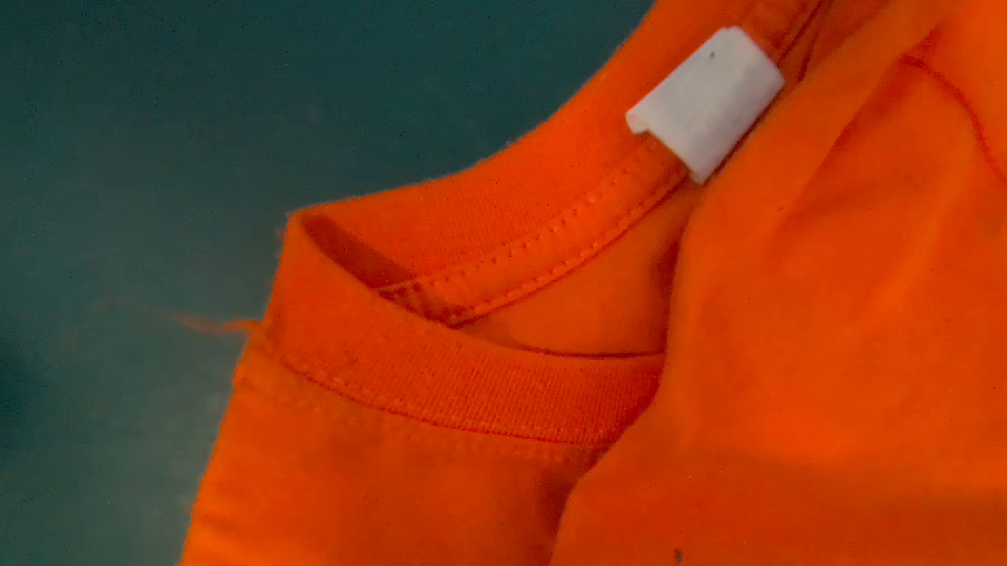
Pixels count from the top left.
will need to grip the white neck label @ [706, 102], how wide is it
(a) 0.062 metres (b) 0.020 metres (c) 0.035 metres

b

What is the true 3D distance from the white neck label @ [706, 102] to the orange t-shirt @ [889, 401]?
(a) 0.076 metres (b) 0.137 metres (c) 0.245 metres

a

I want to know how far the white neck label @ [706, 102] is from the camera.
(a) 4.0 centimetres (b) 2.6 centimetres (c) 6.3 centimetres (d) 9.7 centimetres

d

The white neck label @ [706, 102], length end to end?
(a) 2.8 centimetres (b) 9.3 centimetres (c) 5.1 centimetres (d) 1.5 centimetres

a

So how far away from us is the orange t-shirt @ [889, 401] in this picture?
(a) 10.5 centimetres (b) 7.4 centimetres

a

